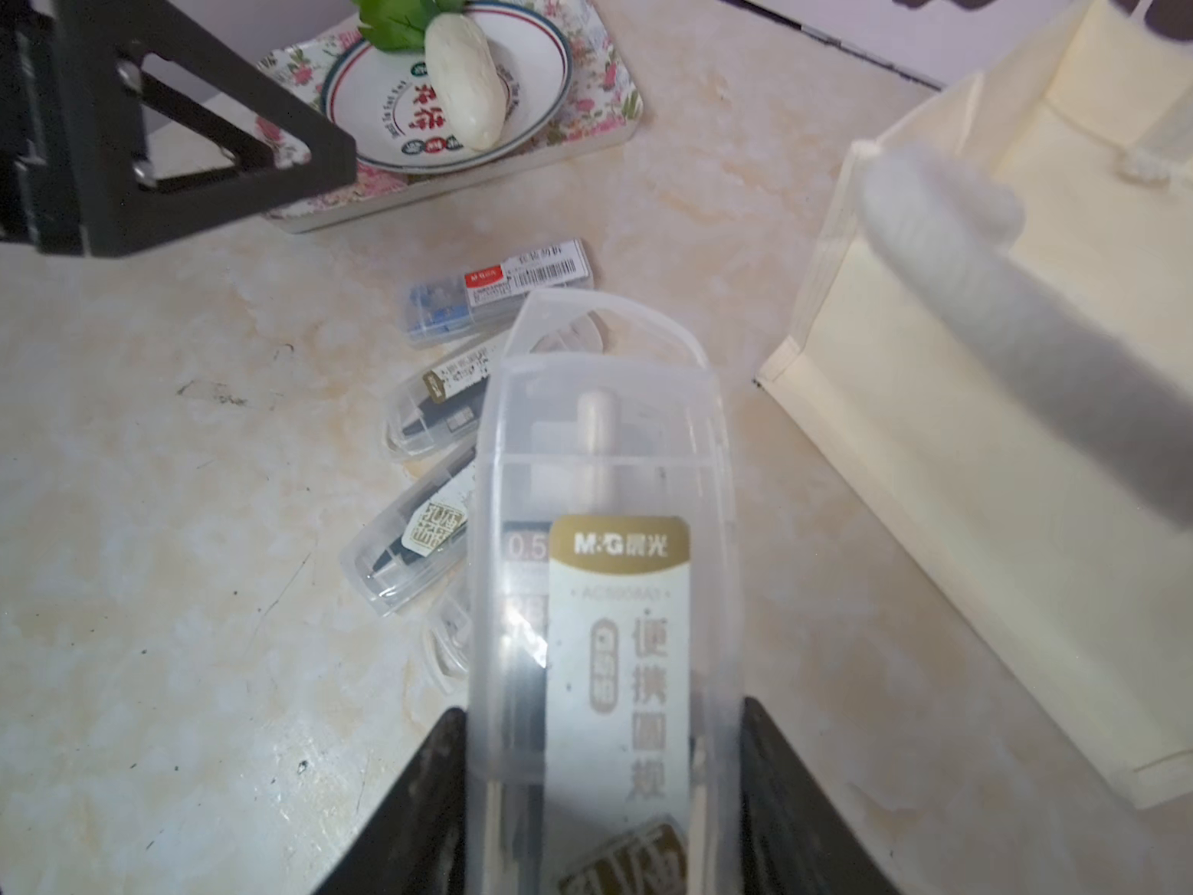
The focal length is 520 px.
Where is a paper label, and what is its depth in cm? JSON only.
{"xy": [614, 818], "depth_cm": 7.4}
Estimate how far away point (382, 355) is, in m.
0.328
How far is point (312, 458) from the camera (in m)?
0.301
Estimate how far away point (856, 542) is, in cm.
26.0
